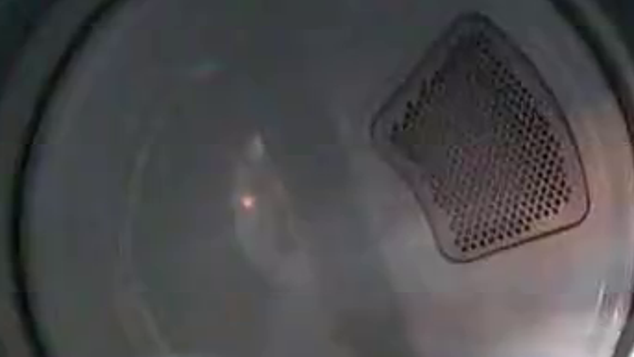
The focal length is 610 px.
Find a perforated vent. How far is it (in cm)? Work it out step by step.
Pixel: (483, 137)
Opposite edges: (425, 55), (536, 237)
Span in the image = sqrt((536 - 425)^2 + (237 - 55)^2) = 213 px
Real span: about 22.1 cm
Distance from the camera = focal length * real span / span in the image = 610 * 22.1 / 213 = 63.3 cm
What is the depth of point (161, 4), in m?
0.56
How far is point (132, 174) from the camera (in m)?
0.59
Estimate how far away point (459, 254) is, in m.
0.65
